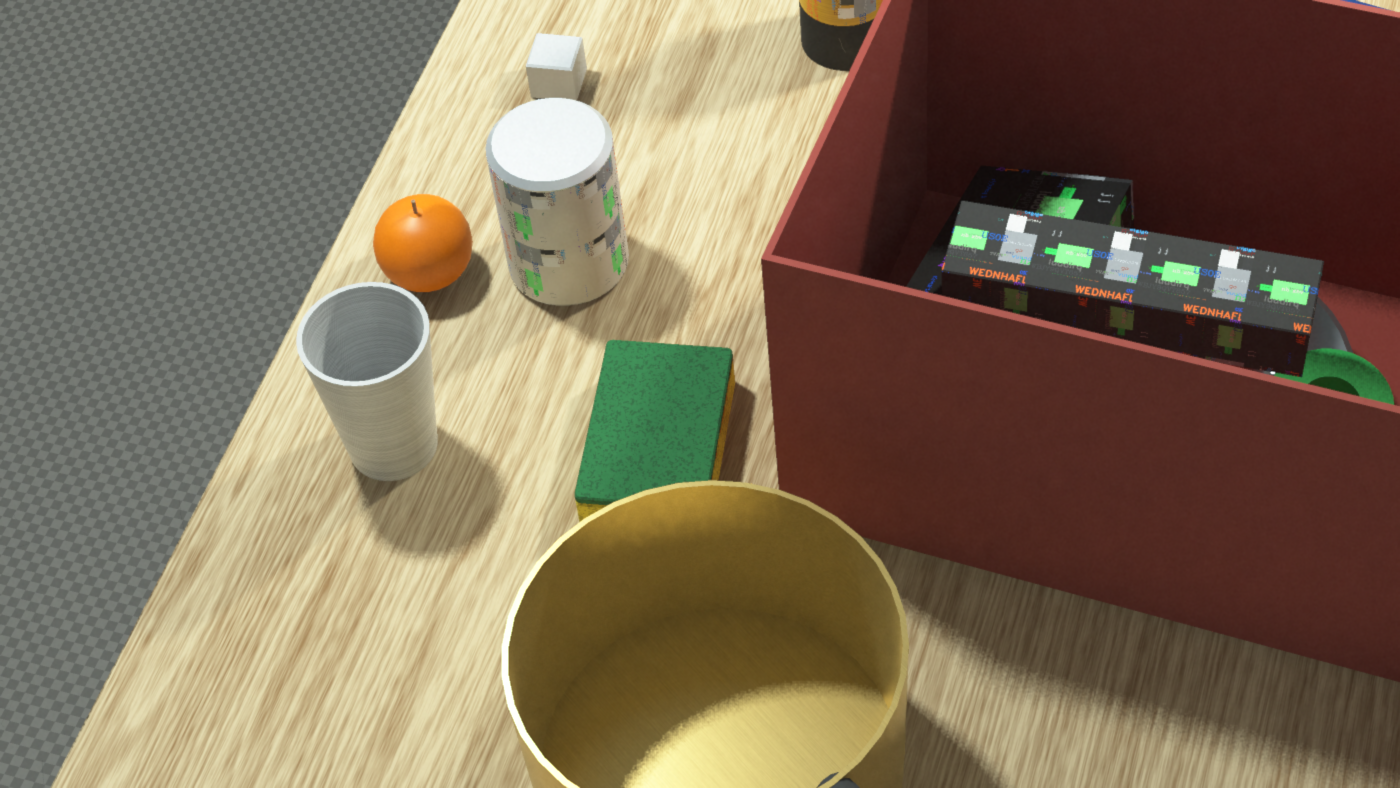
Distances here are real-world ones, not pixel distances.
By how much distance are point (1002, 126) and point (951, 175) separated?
61 mm

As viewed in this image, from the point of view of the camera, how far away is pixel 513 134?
4.859 ft

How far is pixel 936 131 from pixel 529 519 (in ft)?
1.11

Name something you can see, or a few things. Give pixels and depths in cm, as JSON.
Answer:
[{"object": "cup", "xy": [370, 348], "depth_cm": 146.0}, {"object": "cube", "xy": [556, 66], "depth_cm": 162.5}]

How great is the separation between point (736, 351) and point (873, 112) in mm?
190

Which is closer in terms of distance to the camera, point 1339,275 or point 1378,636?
point 1378,636

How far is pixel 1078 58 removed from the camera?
1.44 meters

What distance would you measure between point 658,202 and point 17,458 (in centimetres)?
117.3

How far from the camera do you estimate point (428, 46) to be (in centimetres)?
286.5

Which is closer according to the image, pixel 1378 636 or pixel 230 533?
pixel 1378 636

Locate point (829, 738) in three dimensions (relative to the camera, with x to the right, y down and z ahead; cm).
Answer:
(6.8, 18.1, 134.2)

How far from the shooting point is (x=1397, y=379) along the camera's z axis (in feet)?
4.79

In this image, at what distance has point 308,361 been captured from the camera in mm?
1396

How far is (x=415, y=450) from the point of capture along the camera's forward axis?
145.4 cm

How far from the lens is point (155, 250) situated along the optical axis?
2.70 metres

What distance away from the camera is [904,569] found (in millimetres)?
1409

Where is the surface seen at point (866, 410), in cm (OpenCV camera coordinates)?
(8.7, 0.9, 132.8)

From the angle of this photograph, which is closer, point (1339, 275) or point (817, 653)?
point (817, 653)
